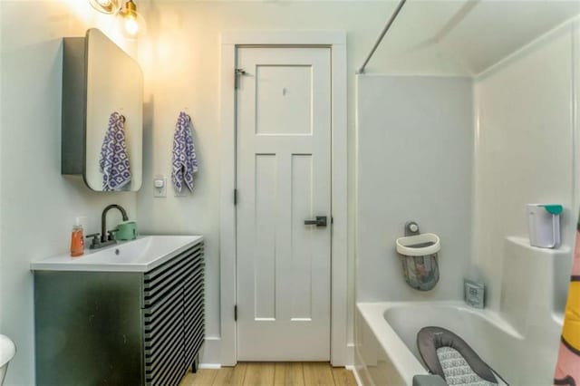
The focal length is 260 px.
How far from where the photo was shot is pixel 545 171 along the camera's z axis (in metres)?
1.29

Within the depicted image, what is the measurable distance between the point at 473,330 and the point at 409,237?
650mm

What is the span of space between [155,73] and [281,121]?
948 millimetres

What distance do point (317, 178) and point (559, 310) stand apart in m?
1.39

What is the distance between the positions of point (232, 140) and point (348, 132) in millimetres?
816

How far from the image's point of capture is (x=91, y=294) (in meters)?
1.13

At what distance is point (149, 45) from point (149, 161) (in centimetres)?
82

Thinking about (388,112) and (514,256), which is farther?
(388,112)

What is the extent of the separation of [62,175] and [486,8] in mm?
2417

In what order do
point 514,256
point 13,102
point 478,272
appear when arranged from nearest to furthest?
point 13,102, point 514,256, point 478,272

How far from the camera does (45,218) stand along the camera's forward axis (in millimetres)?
1220

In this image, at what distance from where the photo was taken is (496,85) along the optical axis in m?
1.59

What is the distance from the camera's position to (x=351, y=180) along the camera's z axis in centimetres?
185

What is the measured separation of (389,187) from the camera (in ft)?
5.93

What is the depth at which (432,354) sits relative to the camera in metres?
1.42

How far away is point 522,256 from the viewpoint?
4.59ft

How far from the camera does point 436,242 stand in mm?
1742

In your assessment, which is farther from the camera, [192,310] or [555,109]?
[192,310]

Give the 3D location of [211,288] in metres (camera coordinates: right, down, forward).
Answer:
(-0.55, 0.68, 1.86)

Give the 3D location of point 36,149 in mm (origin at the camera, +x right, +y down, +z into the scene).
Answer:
(-1133, -193, 1174)

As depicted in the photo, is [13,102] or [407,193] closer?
[13,102]

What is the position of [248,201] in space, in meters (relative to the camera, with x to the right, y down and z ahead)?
(-0.29, 0.06, 1.86)

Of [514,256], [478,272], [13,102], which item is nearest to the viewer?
[13,102]
